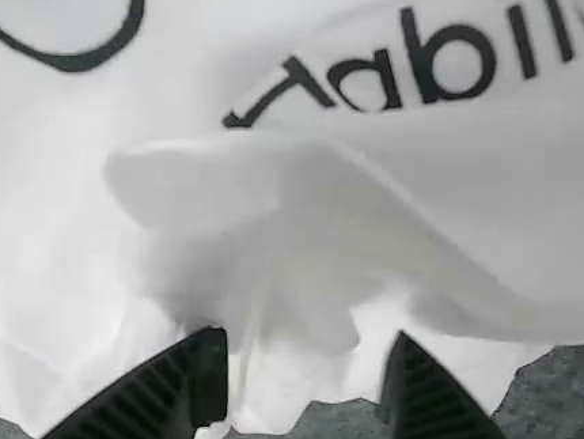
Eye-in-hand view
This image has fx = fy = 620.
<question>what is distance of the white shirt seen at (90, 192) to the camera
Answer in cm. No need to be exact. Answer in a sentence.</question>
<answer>I'd estimate 14 cm.</answer>
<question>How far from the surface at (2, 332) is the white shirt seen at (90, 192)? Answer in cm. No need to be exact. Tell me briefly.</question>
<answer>5 cm or so.</answer>
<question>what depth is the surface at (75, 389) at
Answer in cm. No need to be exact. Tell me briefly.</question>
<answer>Roughly 16 cm from the viewpoint.</answer>
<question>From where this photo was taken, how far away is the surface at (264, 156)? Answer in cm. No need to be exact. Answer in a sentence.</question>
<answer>That's 14 cm.</answer>
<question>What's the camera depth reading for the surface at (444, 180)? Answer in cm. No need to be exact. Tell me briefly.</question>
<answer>14 cm or so.</answer>
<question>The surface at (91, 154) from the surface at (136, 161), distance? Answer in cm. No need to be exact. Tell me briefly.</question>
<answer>Close to 1 cm.</answer>
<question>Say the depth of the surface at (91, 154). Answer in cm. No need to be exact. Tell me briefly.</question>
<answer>Depth: 14 cm.</answer>
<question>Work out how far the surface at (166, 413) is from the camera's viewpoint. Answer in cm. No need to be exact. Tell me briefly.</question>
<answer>12 cm.</answer>
